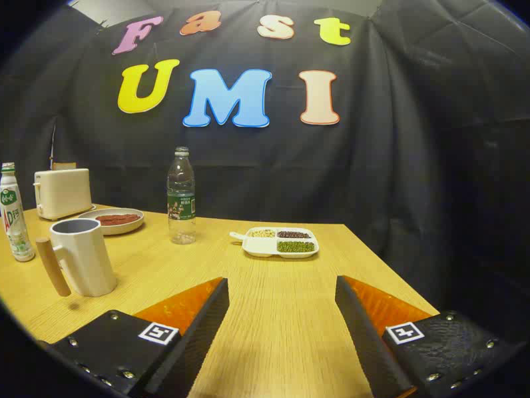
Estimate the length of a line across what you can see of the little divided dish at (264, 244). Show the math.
Physical span ≈ 14.3 cm
Opposite edges: (241, 241), (317, 243)
Span in pixels = sqrt((317 - 241)^2 + (243 - 241)^2) = 76 px
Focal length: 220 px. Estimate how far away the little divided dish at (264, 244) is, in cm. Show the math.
Depth = focal length * physical span / span in pixels = 220 * 14.3 / 76 = 41.4 cm
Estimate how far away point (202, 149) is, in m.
0.758
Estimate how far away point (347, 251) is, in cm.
40.2
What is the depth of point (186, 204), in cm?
41.3
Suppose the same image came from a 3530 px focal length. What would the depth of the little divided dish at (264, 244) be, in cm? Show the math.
Depth = focal length * physical span / span in pixels = 3530 * 14.3 / 76 = 664.2 cm
